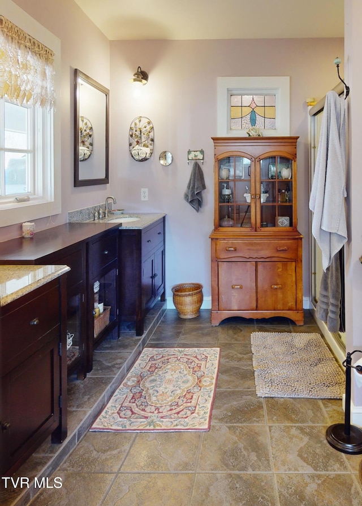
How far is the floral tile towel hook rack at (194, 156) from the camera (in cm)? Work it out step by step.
Opposite edges: (187, 156), (204, 156)
Actual size ≈ 16.8 cm
Size in the image = 204 − 187 = 17 px
Focal length ≈ 430 px
Depth = focal length × actual size ÷ size in the image = 430 × 16.8 ÷ 17 = 424.9 cm
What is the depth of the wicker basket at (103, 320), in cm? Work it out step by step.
Opposite edges: (109, 306), (95, 338)
Actual size ≈ 24.0 cm
Size in the image = √((109 − 95)² + (338 − 306)²) = 35 px
Depth = focal length × actual size ÷ size in the image = 430 × 24.0 ÷ 35 = 294.9 cm
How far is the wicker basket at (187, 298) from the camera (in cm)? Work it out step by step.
Opposite edges: (187, 283), (187, 319)
Actual size ≈ 34.2 cm
Size in the image = 319 − 283 = 36 px
Depth = focal length × actual size ÷ size in the image = 430 × 34.2 ÷ 36 = 408.5 cm
